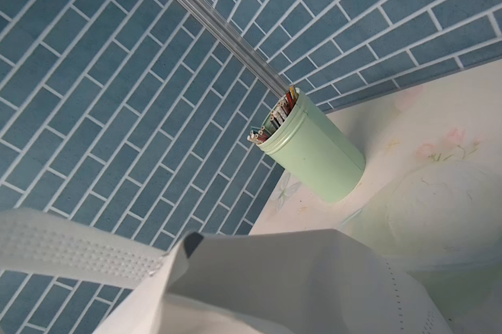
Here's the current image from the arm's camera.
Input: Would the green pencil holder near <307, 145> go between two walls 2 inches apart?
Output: no
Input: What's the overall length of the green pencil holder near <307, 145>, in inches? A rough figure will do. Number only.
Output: 6
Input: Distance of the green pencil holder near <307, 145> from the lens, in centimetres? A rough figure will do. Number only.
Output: 41
